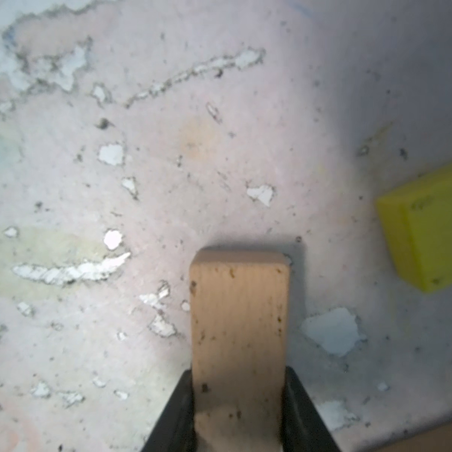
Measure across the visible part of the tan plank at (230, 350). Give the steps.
Real size: about 2.8 cm
Endpoints: (192, 350), (285, 352)
Size in the image = sqrt((285 - 192)^2 + (352 - 350)^2) = 93 px
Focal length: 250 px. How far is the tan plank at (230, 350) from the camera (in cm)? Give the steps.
Depth = focal length * real size / size in the image = 250 * 2.8 / 93 = 7.5 cm
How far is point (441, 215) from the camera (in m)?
0.070
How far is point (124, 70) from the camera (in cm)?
7.6
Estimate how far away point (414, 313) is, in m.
0.091
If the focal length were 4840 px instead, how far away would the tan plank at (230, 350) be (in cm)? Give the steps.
Depth = focal length * real size / size in the image = 4840 * 2.8 / 93 = 145.7 cm
